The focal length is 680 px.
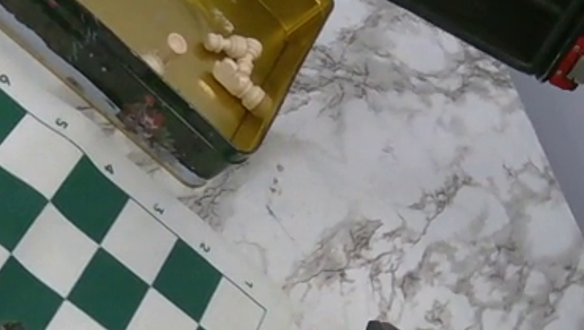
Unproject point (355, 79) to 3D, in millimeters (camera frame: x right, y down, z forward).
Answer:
(50, -67, 573)

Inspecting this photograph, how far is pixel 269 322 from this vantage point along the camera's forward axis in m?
0.42

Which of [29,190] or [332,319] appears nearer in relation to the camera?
[29,190]

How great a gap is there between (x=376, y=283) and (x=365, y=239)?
0.111ft

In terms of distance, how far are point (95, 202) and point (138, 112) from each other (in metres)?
0.06

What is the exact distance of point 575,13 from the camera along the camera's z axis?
0.855 ft

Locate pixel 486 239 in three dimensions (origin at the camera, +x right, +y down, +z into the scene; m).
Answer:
(0.171, 0.067, 0.619)

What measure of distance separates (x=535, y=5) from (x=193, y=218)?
0.23 m

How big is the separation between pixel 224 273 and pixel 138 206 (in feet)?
0.23

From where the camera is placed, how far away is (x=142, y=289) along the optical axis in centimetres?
37.1

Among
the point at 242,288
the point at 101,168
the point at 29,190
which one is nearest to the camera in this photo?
the point at 29,190

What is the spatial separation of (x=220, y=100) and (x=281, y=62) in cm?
5.6

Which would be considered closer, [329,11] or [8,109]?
[8,109]

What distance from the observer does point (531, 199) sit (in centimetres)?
69.3

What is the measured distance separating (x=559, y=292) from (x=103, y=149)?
1.570 ft

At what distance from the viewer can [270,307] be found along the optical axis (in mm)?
428

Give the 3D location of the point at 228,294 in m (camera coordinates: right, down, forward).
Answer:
(-0.039, 0.079, 0.409)

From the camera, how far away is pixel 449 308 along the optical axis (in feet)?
1.80

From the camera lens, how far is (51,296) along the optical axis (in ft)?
1.10

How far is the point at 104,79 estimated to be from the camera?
14.88 inches

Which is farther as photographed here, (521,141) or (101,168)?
(521,141)

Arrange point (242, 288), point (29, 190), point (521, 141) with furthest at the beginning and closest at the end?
point (521, 141) > point (242, 288) > point (29, 190)

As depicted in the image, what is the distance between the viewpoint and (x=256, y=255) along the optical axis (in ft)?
1.43
